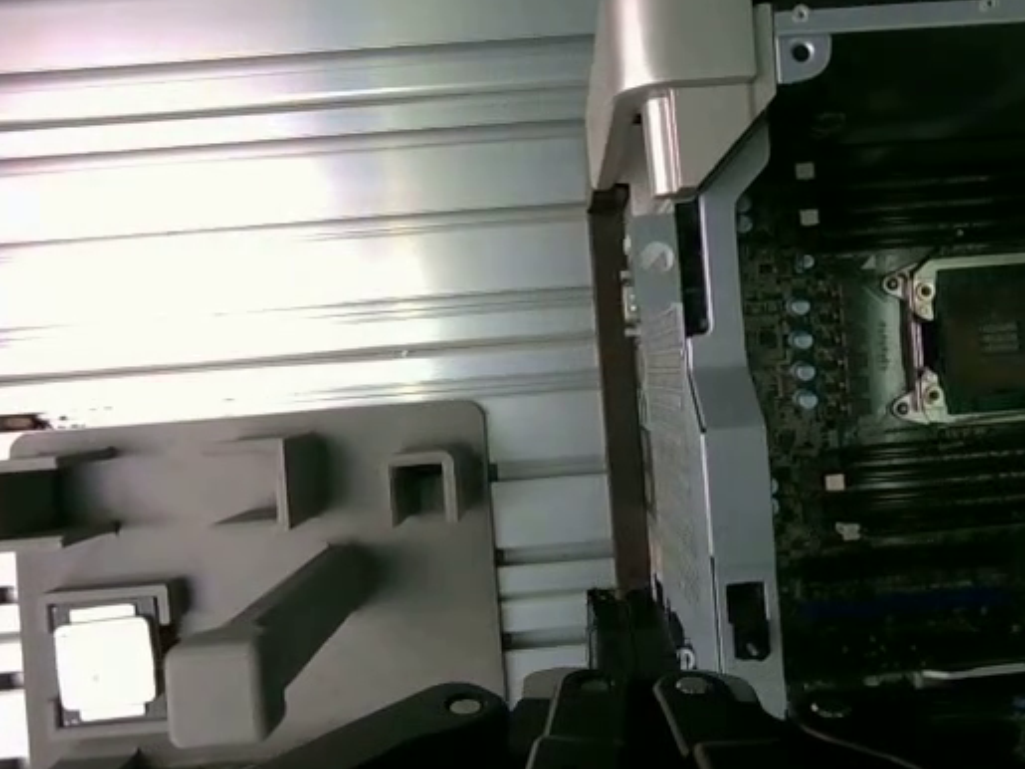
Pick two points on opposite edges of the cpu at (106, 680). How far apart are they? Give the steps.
Real size ≈ 4.5 cm
Opposite edges: (101, 621), (111, 720)
Apparent size = √((111 - 101)² + (720 - 621)²) = 100 px
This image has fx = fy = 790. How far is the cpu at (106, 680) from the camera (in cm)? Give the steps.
Distance = focal length · real size / apparent size = 790 · 4.5 / 100 = 35.5 cm
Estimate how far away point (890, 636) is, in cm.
31.3
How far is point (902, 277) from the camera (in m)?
0.352
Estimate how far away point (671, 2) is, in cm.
20.1
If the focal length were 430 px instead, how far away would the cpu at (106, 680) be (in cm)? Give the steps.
Distance = focal length · real size / apparent size = 430 · 4.5 / 100 = 19.4 cm
